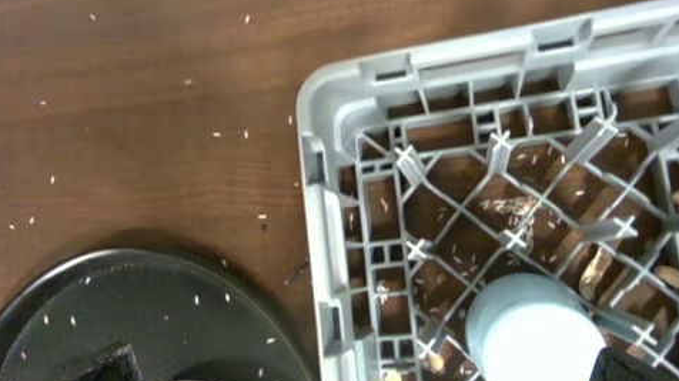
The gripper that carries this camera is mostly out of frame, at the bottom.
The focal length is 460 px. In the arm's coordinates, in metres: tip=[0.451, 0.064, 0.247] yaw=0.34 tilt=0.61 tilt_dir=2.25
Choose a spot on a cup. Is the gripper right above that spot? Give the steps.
Cup: at (534, 344)
Where the gripper would land: (439, 298)
Offset right in the image ≈ 0.051 m
Offset up in the image ≈ -0.015 m
Image right, in the arm's axes = (cos(yaw), sin(yaw)) = (cos(0.34), sin(0.34)) = (0.943, 0.333)
Image up, in the arm's axes = (-sin(yaw), cos(yaw)) = (-0.333, 0.943)
Move = offset right × image right + offset up × image up = 0.051 × (0.943, 0.333) + (-0.015) × (-0.333, 0.943) = (0.053, 0.003) m
Goal = tip + move = (0.451, 0.064) + (0.053, 0.003) = (0.504, 0.067) m
Length of the move = √(0.053² + 0.003²) = 0.053 m
Lined up (within 0.02 m)? 0.053 ≥ 0.02, so no
